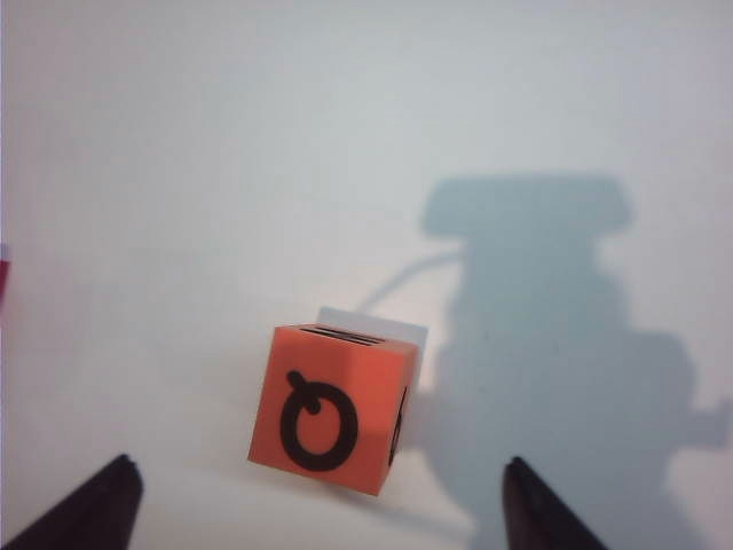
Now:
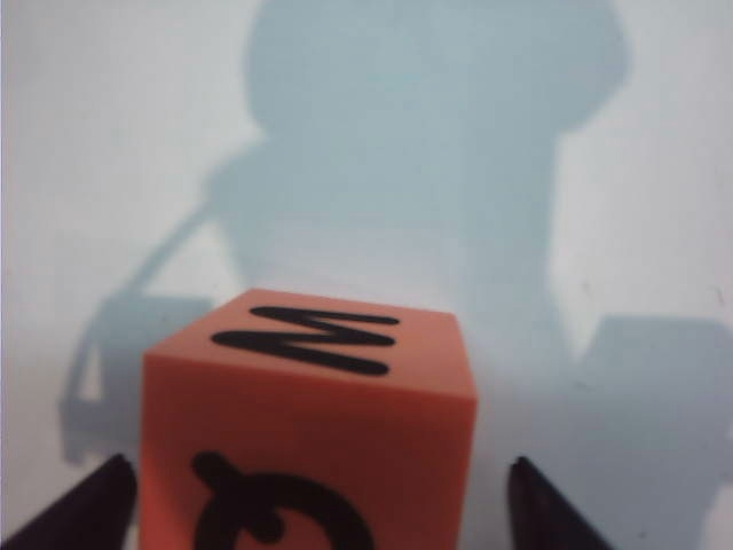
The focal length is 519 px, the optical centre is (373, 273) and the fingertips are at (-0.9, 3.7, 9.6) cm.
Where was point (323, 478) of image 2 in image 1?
[338, 382]
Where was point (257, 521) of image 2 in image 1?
[309, 403]
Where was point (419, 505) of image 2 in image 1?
[379, 398]
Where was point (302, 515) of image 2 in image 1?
[329, 401]
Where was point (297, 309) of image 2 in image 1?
[338, 331]
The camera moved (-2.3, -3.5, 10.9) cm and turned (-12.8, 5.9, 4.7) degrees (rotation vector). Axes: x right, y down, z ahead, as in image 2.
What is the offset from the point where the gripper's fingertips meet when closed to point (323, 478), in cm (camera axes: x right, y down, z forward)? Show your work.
Same point in image 1: (338, 382)
Lens distortion: small
Without the rotation = (338, 382) rotated by (12.8, -5.9, -4.7) degrees = (289, 270)
Disparity in y = 270 - 478 = -208 px
Pixels from centre = 270 - 273 = -3 px
Depth = (focal length * move down - pixels from centre * move ahead) / disparity = (519 * (-3.5) - (-3) * 10.9) / (-208) = (-1816.5 - (-32.7)) / (-208) = -1783.8 / (-208) = 8.6 cm
Right of the camera = (x - centre x) * depth / focal length = (323 - 373) * 8.6 / 519 = -0.8 cm
Down from the camera = (y - centre y) * depth / focal length = (478 - 273) * 8.6 / 519 = 3.4 cm
Offset = (right, down, depth) - fingertips = (-0.8, 3.4, 8.6) - (-0.9, 3.7, 9.6) = (0.1, -0.3, -1.0) cm
Between the fingers? yes
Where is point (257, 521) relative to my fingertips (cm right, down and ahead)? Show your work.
Same point in image 1: (309, 403)
Lens distortion: small
Without the rotation = (309, 403) rotated by (12.8, -5.9, -4.7) degrees = (263, 293)
Disparity in y = 293 - 521 = -228 px
Pixels from centre = 293 - 273 = 20 px
Depth = (focal length * move down - pixels from centre * move ahead) / disparity = (519 * (-3.5) - 20 * 10.9) / (-228) = (-1816.5 - 218) / (-228) = -2034.5 / (-228) = 8.9 cm
Right of the camera = (x - centre x) * depth / focal length = (257 - 373) * 8.9 / 519 = -2.0 cm
Down from the camera = (y - centre y) * depth / focal length = (521 - 273) * 8.9 / 519 = 4.3 cm
Offset = (right, down, depth) - fingertips = (-2.0, 4.3, 8.9) - (-0.9, 3.7, 9.6) = (-1.1, 0.6, -0.7) cm
Between the fingers? yes
